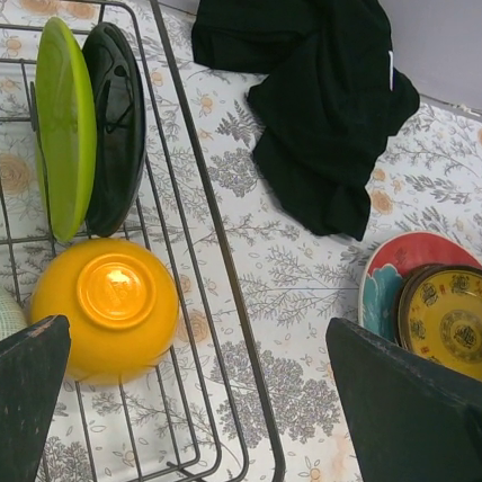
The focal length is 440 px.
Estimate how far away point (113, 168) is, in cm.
29.6
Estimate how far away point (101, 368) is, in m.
0.293
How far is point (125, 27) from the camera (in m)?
0.465
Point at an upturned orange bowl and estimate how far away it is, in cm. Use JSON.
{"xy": [107, 306], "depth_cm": 28.2}
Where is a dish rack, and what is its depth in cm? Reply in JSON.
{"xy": [229, 287], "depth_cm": 40.8}
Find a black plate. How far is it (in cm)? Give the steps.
Pixel: (115, 125)
Edges: (113, 24), (116, 230)
Size in pixels = √((116 − 113)² + (230 − 24)²) = 206 px
Physical size ≈ 13.6 cm
Depth = focal length × physical size ÷ size in pixels = 440 × 13.6 ÷ 206 = 29.0 cm
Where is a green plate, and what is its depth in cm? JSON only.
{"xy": [64, 125], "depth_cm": 28.1}
